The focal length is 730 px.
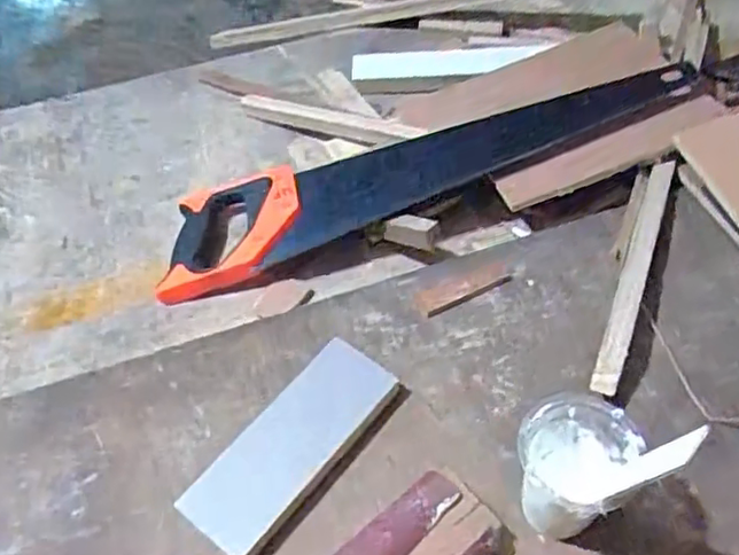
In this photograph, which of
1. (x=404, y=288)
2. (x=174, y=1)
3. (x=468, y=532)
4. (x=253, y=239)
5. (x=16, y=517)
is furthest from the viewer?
(x=174, y=1)

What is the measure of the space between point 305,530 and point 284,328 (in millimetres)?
168

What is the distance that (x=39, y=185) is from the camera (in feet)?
2.670

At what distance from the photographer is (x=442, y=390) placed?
0.553 m

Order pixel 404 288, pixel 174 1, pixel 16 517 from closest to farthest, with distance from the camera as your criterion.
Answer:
pixel 16 517 < pixel 404 288 < pixel 174 1

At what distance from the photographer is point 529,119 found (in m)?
0.684

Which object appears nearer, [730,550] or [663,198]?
[730,550]

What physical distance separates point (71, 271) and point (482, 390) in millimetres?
431

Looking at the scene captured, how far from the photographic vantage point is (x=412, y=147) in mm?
704

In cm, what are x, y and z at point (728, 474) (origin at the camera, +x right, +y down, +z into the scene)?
(24.9, 13.7, 50.6)

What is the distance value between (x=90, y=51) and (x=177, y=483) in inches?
88.07

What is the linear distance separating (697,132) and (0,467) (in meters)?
0.619

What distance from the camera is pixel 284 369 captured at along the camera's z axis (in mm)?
567

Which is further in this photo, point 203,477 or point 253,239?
point 253,239

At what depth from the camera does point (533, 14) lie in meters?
0.881

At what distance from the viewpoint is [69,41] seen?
2472 mm

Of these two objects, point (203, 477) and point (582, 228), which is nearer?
point (203, 477)

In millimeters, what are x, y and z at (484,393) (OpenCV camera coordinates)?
(88, 89, 554)

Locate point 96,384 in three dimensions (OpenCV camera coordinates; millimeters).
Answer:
(-214, 84, 573)

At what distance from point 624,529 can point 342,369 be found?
0.223 m

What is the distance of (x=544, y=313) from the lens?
58.8 cm

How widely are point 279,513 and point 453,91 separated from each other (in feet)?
1.658

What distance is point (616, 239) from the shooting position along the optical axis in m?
0.618
